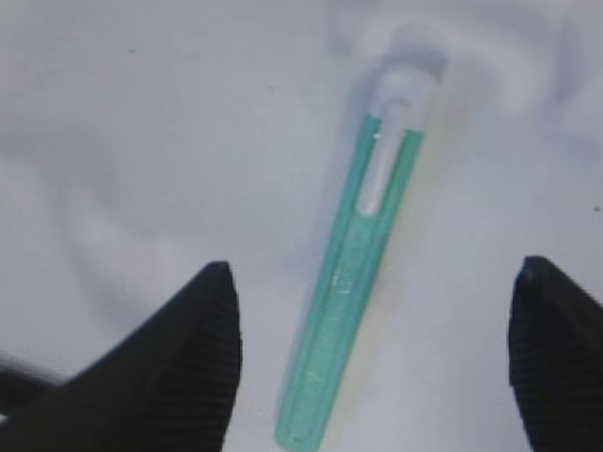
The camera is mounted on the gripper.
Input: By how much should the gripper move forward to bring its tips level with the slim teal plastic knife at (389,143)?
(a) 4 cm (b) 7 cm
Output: a
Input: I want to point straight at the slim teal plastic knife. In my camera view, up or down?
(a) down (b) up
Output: b
